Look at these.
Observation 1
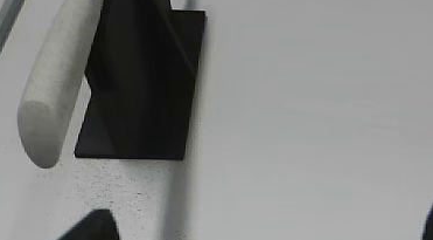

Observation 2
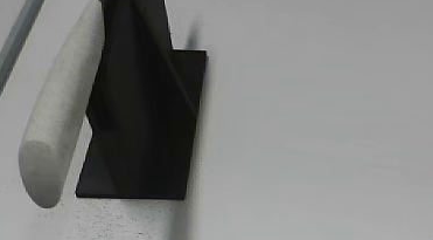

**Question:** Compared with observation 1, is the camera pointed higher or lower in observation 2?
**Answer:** Higher.

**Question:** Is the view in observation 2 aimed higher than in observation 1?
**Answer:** Yes.

